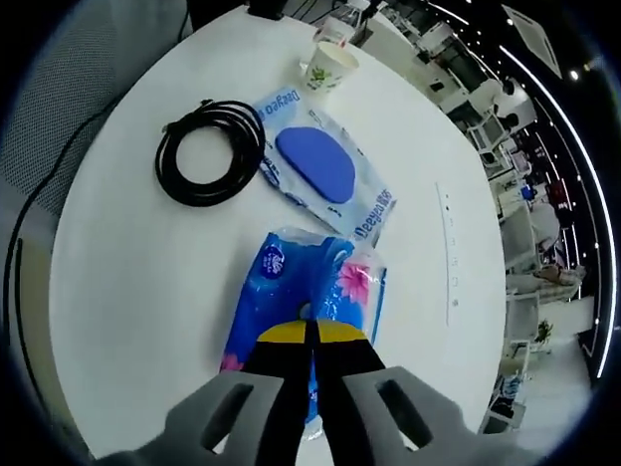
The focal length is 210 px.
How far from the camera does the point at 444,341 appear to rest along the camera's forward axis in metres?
0.285

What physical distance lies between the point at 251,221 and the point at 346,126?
218 mm

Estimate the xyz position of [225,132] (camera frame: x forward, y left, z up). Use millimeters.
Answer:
(202, 95, 111)

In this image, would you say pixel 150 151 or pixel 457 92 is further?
pixel 457 92

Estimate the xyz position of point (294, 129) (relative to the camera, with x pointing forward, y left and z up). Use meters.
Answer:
(0.231, 0.020, 0.123)

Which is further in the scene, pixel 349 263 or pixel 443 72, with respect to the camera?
pixel 443 72

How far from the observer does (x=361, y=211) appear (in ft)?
0.803

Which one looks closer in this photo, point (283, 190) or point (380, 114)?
point (283, 190)

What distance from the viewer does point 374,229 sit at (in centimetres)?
23.2

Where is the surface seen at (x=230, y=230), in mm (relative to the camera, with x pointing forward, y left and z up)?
(182, 73, 2)

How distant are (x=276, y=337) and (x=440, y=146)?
61.6 cm

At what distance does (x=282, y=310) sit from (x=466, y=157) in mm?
842

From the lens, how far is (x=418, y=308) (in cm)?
26.8

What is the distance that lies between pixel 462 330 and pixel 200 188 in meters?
0.509

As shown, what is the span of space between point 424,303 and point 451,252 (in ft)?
0.476

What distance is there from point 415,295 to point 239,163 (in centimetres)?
28.5

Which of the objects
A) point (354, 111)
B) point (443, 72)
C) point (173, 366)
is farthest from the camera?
point (443, 72)

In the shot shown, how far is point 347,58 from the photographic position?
231 millimetres

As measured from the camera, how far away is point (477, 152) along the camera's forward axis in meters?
0.774

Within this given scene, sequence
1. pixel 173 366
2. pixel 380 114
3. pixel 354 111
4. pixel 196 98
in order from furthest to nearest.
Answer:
pixel 380 114 > pixel 354 111 > pixel 196 98 > pixel 173 366

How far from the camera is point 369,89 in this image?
0.380 metres

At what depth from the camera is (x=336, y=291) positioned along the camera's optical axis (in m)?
0.117

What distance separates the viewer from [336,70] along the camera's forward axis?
0.225m
